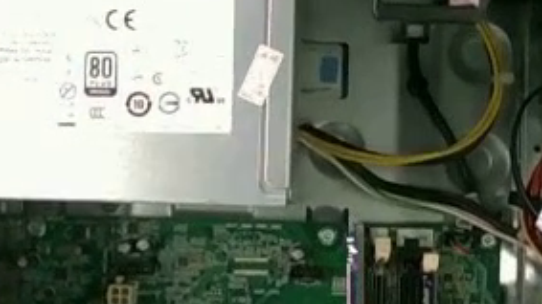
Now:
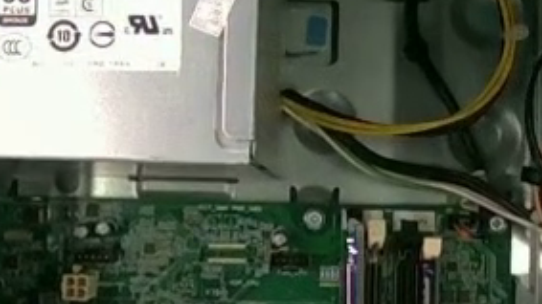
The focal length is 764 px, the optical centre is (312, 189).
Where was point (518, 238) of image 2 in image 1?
[506, 252]
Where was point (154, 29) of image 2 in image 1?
[210, 99]
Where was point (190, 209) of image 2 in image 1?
[219, 227]
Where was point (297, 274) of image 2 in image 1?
[313, 284]
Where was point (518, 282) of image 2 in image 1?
[506, 290]
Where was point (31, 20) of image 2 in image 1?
[112, 91]
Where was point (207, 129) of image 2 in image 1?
[253, 179]
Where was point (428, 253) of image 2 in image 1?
[427, 266]
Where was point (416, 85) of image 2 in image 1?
[417, 115]
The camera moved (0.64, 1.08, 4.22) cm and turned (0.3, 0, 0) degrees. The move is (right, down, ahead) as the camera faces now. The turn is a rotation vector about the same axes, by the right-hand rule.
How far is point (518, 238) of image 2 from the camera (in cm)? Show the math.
In image 1: (506, 252)
Lens distortion: small
Without the rotation = (506, 252) rotated by (-0.3, 0, 0) degrees = (506, 256)
Shift in y = 256 - 238 = 18 px
Pixels from centre = 256 - 189 = 67 px
Depth = (focal length * move down - pixels from centre * move ahead) / shift = (764 * 1.08 - 67 * 4.22) / 18 = (825.12 - 282.74) / 18 = 542.38 / 18 = 30.1 cm
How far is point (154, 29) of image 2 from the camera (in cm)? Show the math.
In image 1: (210, 99)
Lens distortion: small
Without the rotation = (210, 99) rotated by (-0.3, 0, 0) degrees = (210, 103)
Shift in y = 103 - 29 = 74 px
Pixels from centre = 103 - 189 = -86 px
Depth = (focal length * move down - pixels from centre * move ahead) / shift = (764 * 1.08 - (-86) * 4.22) / 74 = (825.12 - (-362.92)) / 74 = 1188.04 / 74 = 16.1 cm
